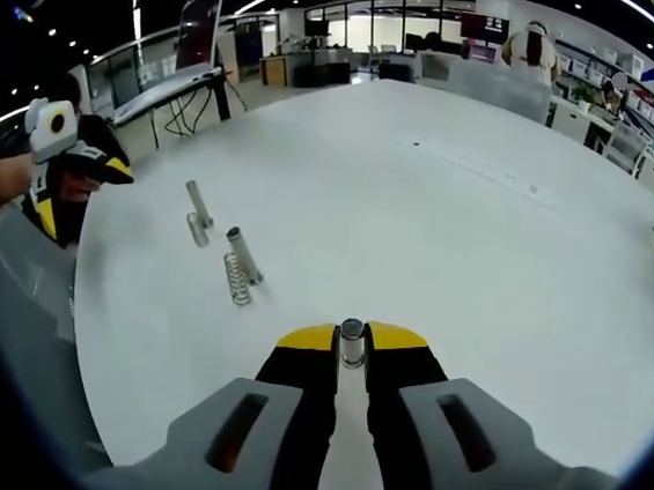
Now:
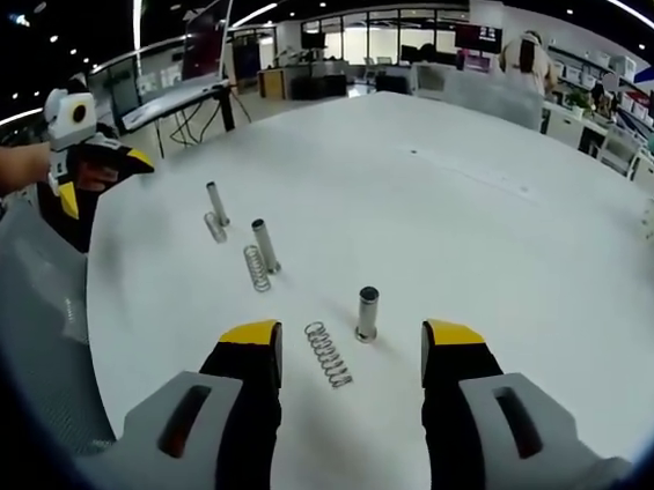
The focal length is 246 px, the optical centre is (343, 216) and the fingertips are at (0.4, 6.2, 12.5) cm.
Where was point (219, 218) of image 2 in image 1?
[201, 219]
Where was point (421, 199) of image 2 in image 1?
[423, 198]
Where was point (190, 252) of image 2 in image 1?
[171, 255]
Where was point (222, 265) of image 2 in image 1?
[203, 270]
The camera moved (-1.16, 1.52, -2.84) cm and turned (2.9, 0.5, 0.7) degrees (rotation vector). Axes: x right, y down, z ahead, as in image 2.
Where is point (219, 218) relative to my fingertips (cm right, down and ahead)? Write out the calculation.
Same point in image 1: (201, 219)
Lens distortion: too large to triangulate
Estimated depth ≈ 28.0 cm
Right of the camera ≈ -15.5 cm
Down from the camera ≈ 0.4 cm
From the fingertips = (right, down, depth) − fingertips = (-15.5, 0.4, 28.0) − (0.4, 6.2, 12.5) = (-15.9, -5.8, 15.5) cm
Between the fingers? no
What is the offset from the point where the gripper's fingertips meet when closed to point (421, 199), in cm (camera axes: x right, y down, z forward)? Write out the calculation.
Same point in image 1: (423, 198)
Lens distortion: small
With the camera's turn undone = (423, 198) rotated by (-2.9, -0.5, -0.7) degrees = (420, 210)
Shift in y = 210 − 199 = 11 px
Pixels from centre = 210 − 216 = -6 px
Depth = (focal length × move down − pixels from centre × move ahead) / shift = (246 × 1.52 − (-6) × (-2.84)) / 11 = (373.92 − 17.04) / 11 = 356.88 / 11 = 32.4 cm
Right of the camera ≈ 10.8 cm
Down from the camera ≈ -2.3 cm
From the fingertips = (right, down, depth) − fingertips = (10.8, -2.3, 32.4) − (0.4, 6.2, 12.5) = (10.4, -8.5, 19.9) cm
Between the fingers? no
